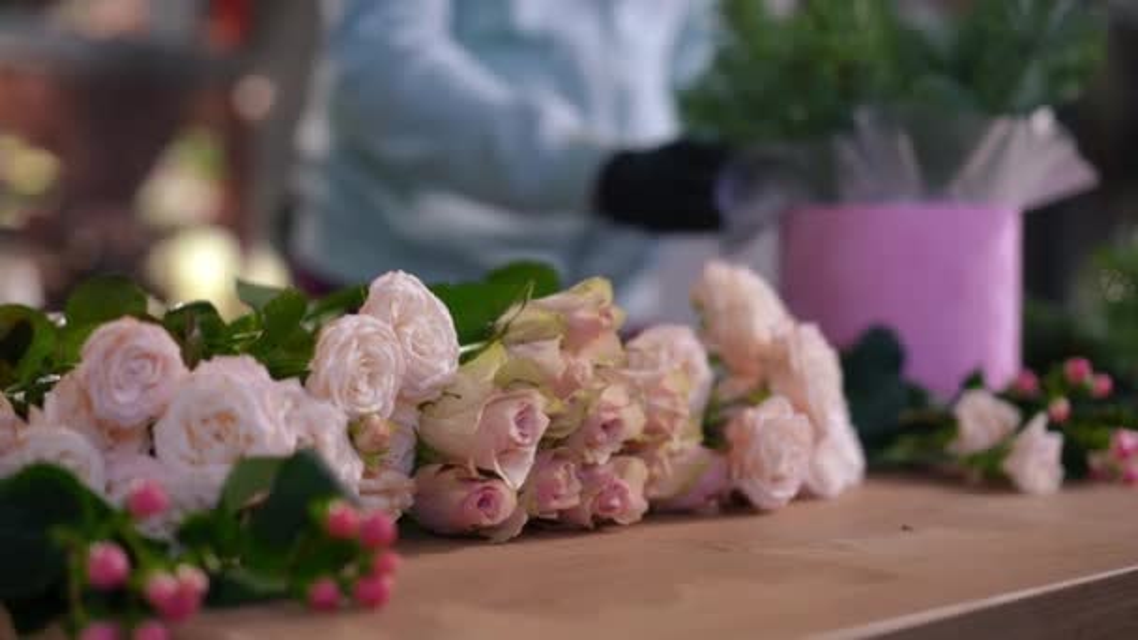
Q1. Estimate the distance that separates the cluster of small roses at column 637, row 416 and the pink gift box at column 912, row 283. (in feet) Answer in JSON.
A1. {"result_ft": 1.4}

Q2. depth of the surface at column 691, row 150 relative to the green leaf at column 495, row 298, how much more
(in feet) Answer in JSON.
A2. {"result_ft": 1.6}

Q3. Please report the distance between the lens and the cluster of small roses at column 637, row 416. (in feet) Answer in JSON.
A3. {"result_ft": 3.5}

